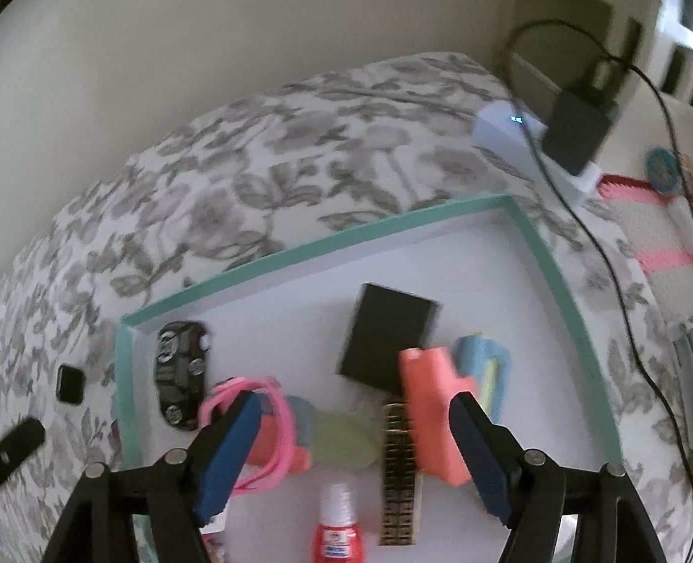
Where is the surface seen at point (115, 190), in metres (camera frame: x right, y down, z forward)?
(-0.303, -0.129, 0.312)

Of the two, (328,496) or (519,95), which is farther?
(519,95)

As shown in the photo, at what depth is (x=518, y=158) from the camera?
0.694 feet

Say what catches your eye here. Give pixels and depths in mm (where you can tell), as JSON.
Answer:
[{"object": "floral cloth", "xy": [297, 150], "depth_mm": 264}, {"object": "salmon block", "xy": [434, 410], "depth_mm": 118}, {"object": "red bottle", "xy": [339, 545], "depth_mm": 112}, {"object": "black box", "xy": [387, 340], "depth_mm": 148}, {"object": "small black square", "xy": [70, 384]}, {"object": "pink ring", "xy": [257, 430]}]

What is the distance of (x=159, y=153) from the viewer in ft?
1.048

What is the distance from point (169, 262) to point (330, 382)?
0.172 m

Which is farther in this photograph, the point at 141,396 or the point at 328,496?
the point at 141,396

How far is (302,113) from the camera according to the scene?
291 mm

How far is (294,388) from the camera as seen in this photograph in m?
0.172

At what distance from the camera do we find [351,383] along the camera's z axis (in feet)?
0.553

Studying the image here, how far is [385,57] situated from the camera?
0.355m

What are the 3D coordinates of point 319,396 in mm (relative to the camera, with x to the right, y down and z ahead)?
(-16, 66, 168)

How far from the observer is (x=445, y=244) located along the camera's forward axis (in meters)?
0.196

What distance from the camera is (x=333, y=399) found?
0.546 feet

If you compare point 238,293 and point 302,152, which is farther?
point 302,152

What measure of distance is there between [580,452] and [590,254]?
0.142 m

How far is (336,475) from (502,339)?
12.6 centimetres

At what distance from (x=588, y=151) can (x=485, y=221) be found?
0.329 feet
